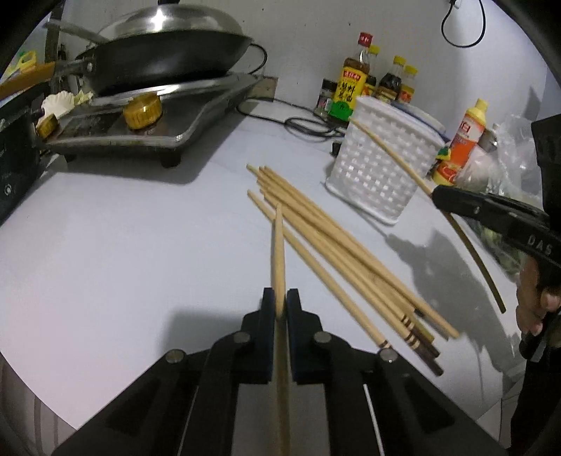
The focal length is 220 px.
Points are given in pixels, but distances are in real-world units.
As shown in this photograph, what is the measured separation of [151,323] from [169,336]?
0.62 inches

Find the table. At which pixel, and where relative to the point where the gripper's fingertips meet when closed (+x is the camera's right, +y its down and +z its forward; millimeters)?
(123, 245), offset (-132, -29, 20)

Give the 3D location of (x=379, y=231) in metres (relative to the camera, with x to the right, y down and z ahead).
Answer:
(0.113, -0.009, 0.222)

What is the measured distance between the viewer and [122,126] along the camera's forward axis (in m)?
0.16

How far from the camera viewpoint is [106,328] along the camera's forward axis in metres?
0.10

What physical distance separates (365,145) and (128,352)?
0.26 m

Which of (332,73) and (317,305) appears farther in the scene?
(332,73)

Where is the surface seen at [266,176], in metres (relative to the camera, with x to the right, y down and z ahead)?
(-0.013, -0.073, 0.244)

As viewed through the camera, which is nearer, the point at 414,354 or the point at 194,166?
the point at 414,354

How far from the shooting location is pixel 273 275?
16.2 centimetres

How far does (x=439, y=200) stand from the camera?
5.20 inches

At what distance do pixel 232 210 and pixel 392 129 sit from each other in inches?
6.74

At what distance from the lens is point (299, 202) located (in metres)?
0.22

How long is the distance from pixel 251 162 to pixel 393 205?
182 mm

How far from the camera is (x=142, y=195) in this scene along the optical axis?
193 millimetres

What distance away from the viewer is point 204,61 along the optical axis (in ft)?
0.68

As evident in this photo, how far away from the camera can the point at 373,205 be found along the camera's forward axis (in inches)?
8.81

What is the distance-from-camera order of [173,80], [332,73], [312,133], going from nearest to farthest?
[173,80], [312,133], [332,73]

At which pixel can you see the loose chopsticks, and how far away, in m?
(337, 252), 0.181 m
